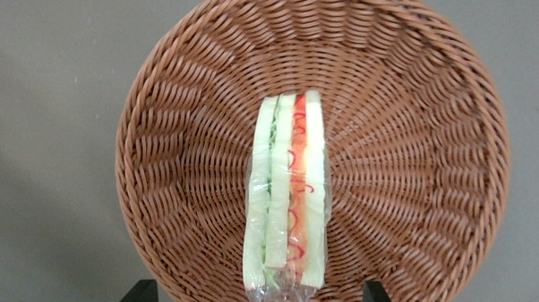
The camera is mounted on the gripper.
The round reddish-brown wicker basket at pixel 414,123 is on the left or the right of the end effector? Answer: right
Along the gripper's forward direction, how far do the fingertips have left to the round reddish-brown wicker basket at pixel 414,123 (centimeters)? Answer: roughly 13.8 cm
